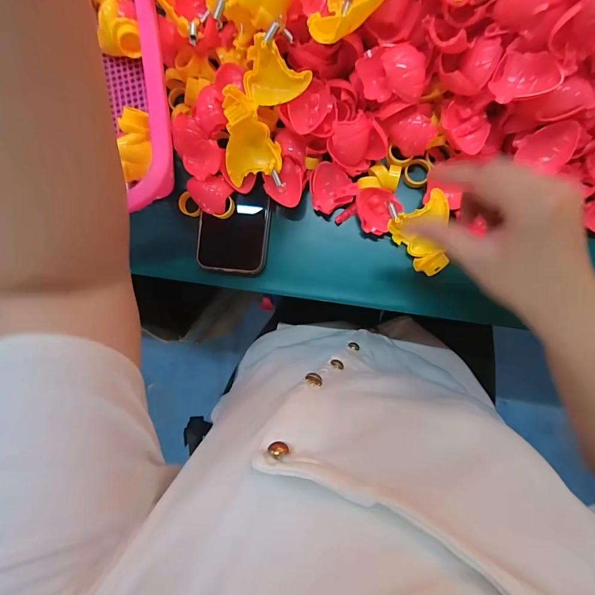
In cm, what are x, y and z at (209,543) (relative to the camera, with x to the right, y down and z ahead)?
(-4.1, 11.6, 16.3)

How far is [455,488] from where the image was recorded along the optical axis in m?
0.203

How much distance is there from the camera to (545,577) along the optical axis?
16.0cm

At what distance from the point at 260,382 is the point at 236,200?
18.7cm

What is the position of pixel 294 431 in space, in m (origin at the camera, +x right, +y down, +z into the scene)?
(-0.002, 0.086, 0.220)

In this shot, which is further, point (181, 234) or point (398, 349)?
point (398, 349)

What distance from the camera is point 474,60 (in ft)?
0.921

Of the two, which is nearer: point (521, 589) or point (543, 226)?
point (521, 589)

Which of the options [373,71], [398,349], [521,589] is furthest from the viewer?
[398,349]

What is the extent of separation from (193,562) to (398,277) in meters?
0.298

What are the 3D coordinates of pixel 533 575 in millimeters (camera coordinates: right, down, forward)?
(108, 128, 158)

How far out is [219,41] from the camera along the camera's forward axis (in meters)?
0.328

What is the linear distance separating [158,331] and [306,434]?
0.618 m

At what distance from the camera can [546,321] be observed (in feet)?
0.766

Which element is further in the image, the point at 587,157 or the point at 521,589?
the point at 587,157

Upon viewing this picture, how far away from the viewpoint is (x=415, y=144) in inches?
12.27

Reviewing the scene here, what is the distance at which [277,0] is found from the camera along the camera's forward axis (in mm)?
281

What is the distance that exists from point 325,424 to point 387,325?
29.6 cm

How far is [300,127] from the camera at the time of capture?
31.1 cm

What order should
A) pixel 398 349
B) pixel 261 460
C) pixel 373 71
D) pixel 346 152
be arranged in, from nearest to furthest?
pixel 261 460
pixel 373 71
pixel 346 152
pixel 398 349

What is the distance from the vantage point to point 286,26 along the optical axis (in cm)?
30.2

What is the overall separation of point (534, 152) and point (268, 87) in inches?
9.41

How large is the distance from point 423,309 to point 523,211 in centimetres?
16.7
